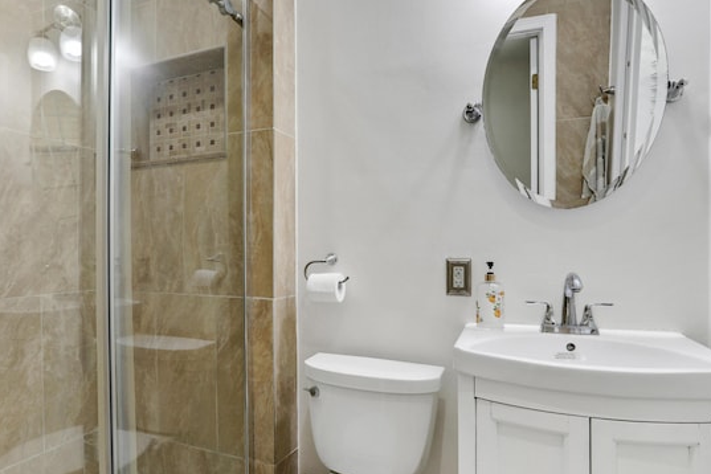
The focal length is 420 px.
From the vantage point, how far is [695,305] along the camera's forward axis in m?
1.23

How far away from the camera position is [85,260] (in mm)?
1102

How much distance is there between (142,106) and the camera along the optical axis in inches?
44.1

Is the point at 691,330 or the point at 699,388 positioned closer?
the point at 699,388

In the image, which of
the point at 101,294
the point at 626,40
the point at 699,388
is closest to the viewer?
the point at 699,388

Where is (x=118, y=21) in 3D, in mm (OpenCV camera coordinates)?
(-613, -554, 1069)

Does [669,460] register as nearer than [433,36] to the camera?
Yes

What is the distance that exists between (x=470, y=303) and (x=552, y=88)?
0.73 metres

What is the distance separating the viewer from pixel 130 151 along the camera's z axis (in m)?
1.08

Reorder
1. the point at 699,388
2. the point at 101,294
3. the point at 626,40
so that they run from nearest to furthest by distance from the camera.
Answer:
the point at 699,388 → the point at 101,294 → the point at 626,40

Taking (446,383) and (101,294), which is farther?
(446,383)

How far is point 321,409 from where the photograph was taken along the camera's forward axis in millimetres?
1351

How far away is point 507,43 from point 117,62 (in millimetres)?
1160

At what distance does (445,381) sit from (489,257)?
17.5 inches

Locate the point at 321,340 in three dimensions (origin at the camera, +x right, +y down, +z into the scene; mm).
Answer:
(-133, 398, 1576)

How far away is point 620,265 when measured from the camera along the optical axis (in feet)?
4.21

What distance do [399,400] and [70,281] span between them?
1.00 m

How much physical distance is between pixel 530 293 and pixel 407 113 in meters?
0.73

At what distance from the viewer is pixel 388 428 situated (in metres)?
1.26

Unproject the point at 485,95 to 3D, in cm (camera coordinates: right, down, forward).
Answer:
(42, -46, 141)

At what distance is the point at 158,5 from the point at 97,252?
0.70 meters

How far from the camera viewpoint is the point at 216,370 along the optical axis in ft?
4.40

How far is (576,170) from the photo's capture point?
1.32 meters
